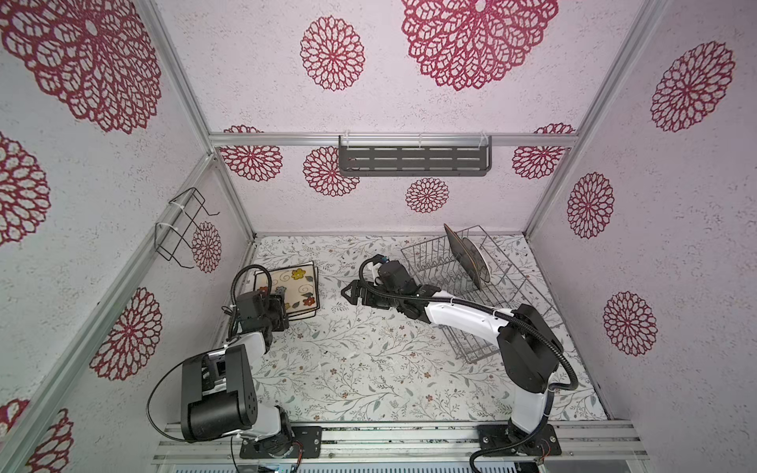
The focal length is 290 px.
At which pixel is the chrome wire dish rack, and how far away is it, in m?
(468, 263), 1.047 m
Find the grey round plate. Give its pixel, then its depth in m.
(478, 258), 0.917 m
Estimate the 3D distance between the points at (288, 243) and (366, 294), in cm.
57.7
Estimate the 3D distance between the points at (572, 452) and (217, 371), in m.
0.86
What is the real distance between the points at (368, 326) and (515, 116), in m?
0.81
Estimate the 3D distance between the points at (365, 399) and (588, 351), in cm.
74.4
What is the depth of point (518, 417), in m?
0.64
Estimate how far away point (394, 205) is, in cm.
118.2
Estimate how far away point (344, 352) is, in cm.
91.6
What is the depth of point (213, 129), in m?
0.93
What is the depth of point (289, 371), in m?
0.88
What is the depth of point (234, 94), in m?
0.85
